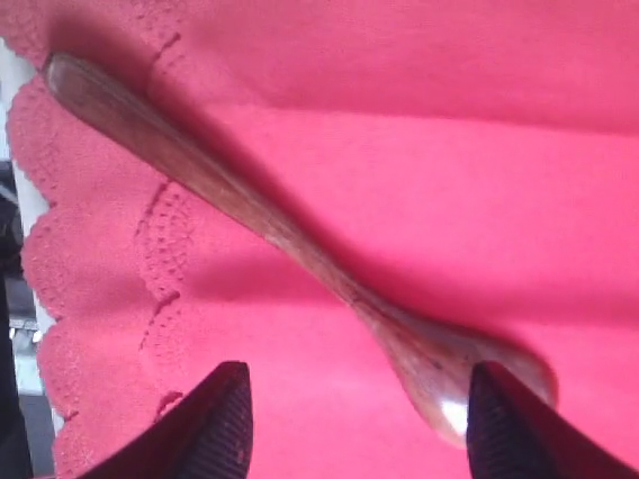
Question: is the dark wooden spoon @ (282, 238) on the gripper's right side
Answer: Nope.

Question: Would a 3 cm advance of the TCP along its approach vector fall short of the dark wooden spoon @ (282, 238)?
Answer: Yep.

